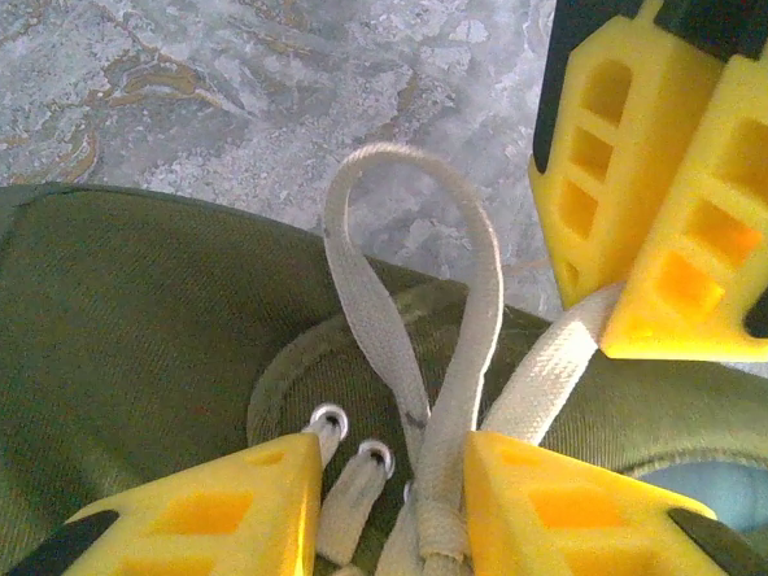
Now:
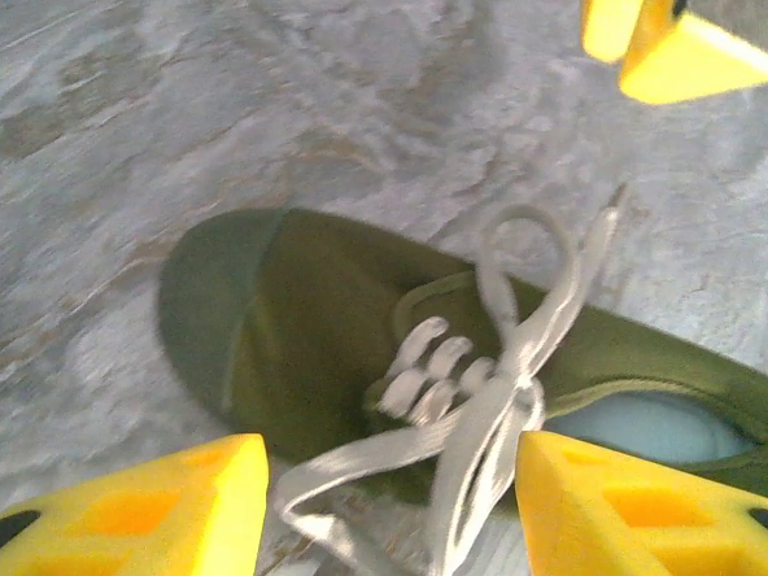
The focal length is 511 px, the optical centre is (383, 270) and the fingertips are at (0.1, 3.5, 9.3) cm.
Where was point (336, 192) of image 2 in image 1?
[175, 151]
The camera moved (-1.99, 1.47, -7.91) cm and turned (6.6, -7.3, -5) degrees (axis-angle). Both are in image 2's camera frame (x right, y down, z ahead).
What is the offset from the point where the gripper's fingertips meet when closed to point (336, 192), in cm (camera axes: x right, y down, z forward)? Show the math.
In image 1: (175, 151)
Lens distortion: small
Corrected for the turn = (175, 151) rotated by (-6.6, 7.3, 5) degrees = (259, 201)
Shift in x = 259 − 336 = -77 px
Pixels from centre = 259 − 383 = -124 px
Depth = (focal length × move right − pixels from centre × move ahead) / shift = (511 × (-1.99) − (-124) × (-7.91)) / (-77) = (-1016.89 − 980.84) / (-77) = -1997.73 / (-77) = 25.9 cm
Right of the camera = (x − centre x) × depth / focal length = (336 − 383) × 25.9 / 511 = -2.4 cm
Down from the camera = (y − centre y) × depth / focal length = (192 − 270) × 25.9 / 511 = -4.0 cm
Offset = (right, down, depth) − fingertips = (-2.4, -4.0, 25.9) − (0.1, 3.5, 9.3) = (-2.5, -7.5, 16.6) cm
Between the fingers? no
